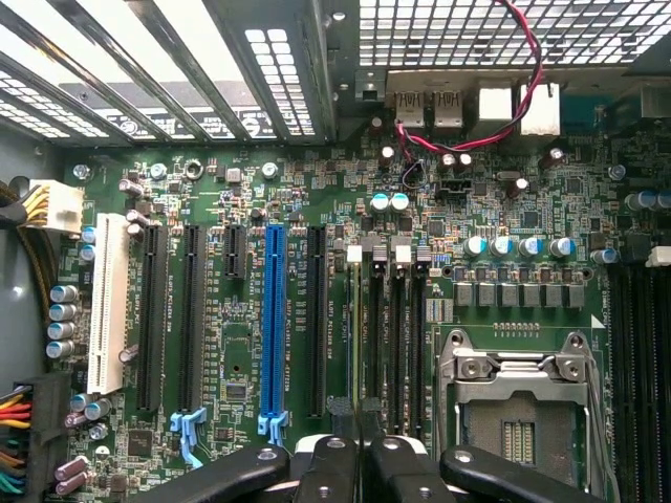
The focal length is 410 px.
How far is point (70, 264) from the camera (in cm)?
21.2
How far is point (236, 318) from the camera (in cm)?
20.6
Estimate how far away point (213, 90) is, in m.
0.157
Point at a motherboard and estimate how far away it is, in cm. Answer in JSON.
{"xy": [276, 283], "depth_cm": 20.0}
